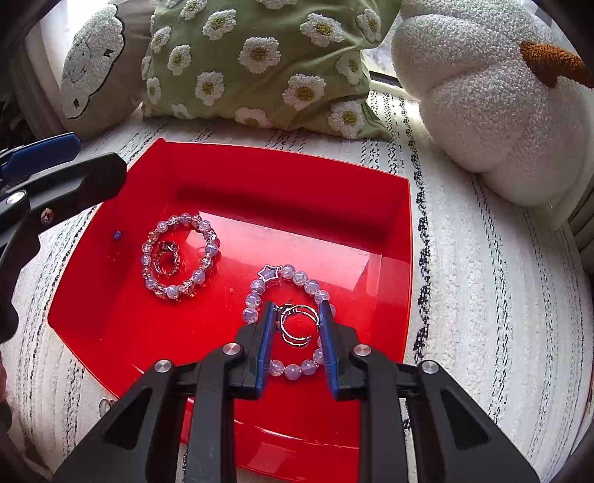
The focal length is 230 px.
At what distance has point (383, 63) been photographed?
0.983 feet

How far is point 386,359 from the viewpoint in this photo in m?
0.067

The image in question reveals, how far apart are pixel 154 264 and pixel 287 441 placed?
15.7cm

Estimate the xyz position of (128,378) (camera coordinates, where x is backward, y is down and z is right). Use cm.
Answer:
(-11.3, 9.7, -12.3)

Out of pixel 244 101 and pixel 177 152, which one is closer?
pixel 177 152

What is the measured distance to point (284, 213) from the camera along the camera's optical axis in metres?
0.180

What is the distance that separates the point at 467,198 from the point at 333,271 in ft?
0.615

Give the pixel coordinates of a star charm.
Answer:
[268, 274]

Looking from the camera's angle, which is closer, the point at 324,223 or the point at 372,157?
the point at 324,223

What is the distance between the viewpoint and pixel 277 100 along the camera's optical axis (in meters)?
0.206

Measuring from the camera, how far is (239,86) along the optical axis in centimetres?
20.1

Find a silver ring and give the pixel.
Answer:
(299,327)

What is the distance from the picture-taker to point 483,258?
0.163 meters

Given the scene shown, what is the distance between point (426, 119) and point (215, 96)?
0.255 metres

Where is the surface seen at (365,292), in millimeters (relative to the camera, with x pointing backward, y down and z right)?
(-149, 31, 48)

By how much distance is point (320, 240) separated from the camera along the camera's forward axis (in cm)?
16.9

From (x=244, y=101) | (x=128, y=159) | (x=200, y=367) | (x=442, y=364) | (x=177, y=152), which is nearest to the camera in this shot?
(x=200, y=367)

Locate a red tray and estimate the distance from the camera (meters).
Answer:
(111, 316), 0.134 meters

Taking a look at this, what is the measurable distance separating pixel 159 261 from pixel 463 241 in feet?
0.869

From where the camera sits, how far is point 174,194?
0.191 metres
